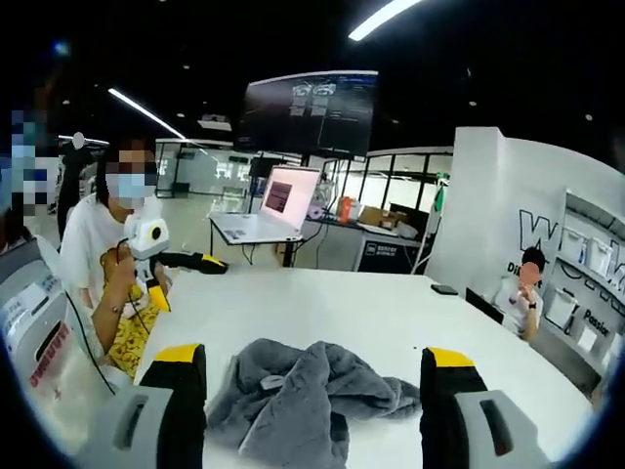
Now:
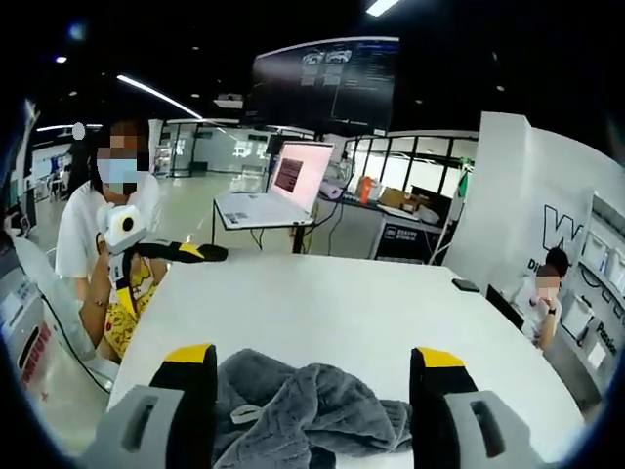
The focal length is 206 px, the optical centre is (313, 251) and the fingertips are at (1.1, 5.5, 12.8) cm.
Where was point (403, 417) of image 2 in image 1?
[398, 388]
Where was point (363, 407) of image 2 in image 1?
[363, 372]
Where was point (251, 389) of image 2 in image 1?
[272, 364]
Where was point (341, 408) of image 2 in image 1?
[346, 374]
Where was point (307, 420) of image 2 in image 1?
[324, 376]
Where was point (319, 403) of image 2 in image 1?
[330, 367]
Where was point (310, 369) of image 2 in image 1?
[319, 344]
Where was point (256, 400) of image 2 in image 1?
[278, 372]
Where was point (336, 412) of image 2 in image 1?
[343, 378]
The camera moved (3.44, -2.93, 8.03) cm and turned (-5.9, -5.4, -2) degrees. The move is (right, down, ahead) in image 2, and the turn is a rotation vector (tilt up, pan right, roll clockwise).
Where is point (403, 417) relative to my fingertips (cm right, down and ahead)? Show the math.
Same point in image 1: (398, 388)
Lens distortion: too large to triangulate
Estimated depth ≈ 20.6 cm
Right of the camera ≈ 13.2 cm
Down from the camera ≈ 24.4 cm
From the fingertips = (right, down, depth) - fingertips = (13.2, 24.4, 20.6) - (1.1, 5.5, 12.8) = (12.1, 18.9, 7.8) cm
If I closed now, would that point be between the fingertips? no
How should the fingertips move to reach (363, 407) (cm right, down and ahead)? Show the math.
Same point in image 1: (363, 372)
Lens distortion: too large to triangulate
Estimated depth ≈ 18.3 cm
Right of the camera ≈ 5.8 cm
Down from the camera ≈ 18.2 cm
From the fingertips = (right, down, depth) - fingertips = (5.8, 18.2, 18.3) - (1.1, 5.5, 12.8) = (4.7, 12.7, 5.5) cm
If I closed now, would that point be between the fingertips? no
